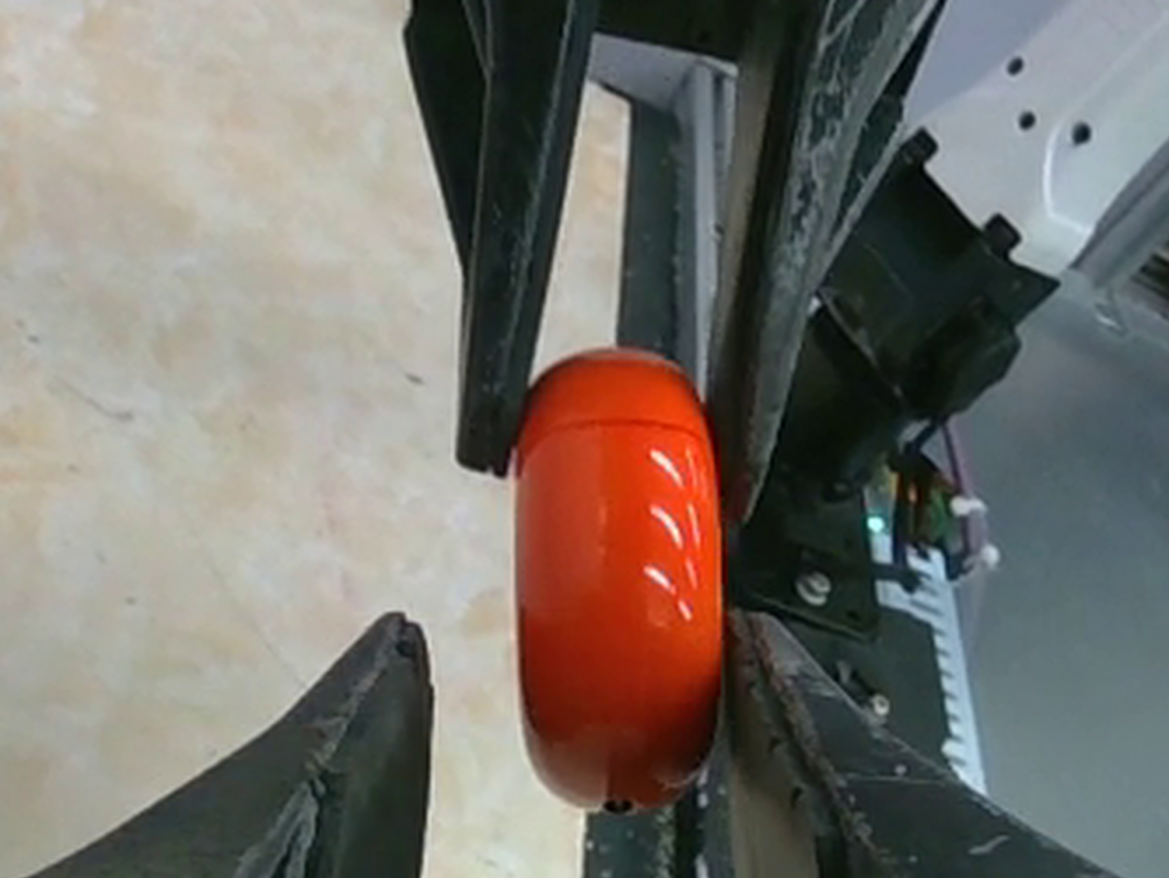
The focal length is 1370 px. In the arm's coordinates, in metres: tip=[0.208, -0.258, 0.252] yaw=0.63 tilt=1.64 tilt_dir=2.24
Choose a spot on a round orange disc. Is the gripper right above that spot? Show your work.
Round orange disc: at (617, 533)
Going straight down, the gripper lands at: (579, 650)
Error right in the image ≈ -0.008 m, ignoring height (the point only appears right of the landing spot because of the viewpoint)
Error up in the image ≈ -0.007 m, ignoring height (the point only appears above the landing spot because of the viewpoint)
Image right, in the arm's axes = (cos(yaw), sin(yaw)) = (cos(0.63), sin(0.63)) = (0.808, 0.589)
Image up, in the arm's axes = (-sin(yaw), cos(yaw)) = (-0.589, 0.808)
Move = error right × image right + error up × image up = -0.008 × (0.808, 0.589) + (-0.007) × (-0.589, 0.808) = (-0.002, -0.010) m
Target = tip + move = (0.208, -0.258) + (-0.002, -0.010) = (0.206, -0.268) m
Length of the move = √((-0.002)² + (-0.010)²) = 0.010 m
Lined up (within 0.02 m)? 0.010 < 0.02, so yes
